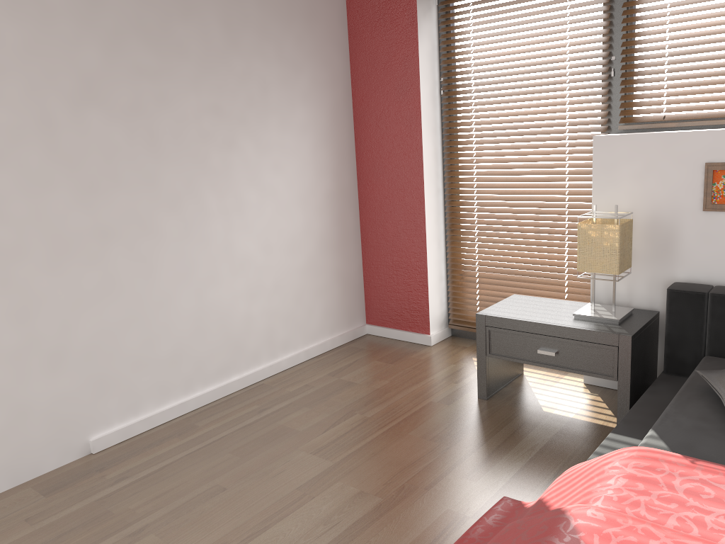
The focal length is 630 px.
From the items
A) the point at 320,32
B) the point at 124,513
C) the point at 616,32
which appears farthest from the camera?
the point at 320,32

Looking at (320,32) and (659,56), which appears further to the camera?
(320,32)

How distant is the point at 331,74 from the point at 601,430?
2.40 m

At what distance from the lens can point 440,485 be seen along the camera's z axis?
230cm

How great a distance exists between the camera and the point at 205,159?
304cm

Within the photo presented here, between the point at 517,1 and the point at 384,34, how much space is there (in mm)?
756

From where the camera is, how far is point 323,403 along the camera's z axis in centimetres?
307

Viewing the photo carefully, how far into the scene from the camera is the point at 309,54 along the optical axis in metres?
3.51

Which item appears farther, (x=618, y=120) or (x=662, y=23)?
(x=618, y=120)

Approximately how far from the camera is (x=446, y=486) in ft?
7.50

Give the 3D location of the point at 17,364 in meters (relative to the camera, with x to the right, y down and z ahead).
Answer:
(-1.34, 0.36, 2.44)

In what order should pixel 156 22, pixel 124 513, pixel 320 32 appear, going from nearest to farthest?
pixel 124 513 → pixel 156 22 → pixel 320 32

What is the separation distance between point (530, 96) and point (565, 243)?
80 cm

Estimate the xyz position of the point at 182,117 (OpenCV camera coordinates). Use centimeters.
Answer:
(-84, -71, 291)

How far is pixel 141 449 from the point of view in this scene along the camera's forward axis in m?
2.72

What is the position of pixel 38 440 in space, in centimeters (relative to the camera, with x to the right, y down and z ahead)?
(-131, 68, 253)

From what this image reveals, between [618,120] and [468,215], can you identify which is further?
[468,215]

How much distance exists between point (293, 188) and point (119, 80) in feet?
3.67

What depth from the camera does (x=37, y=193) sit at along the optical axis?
245cm

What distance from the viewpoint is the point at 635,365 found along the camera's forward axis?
8.43 ft

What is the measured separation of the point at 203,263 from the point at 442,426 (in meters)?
1.38

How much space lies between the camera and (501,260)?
3.60 m

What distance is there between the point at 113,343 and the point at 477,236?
2.10 meters
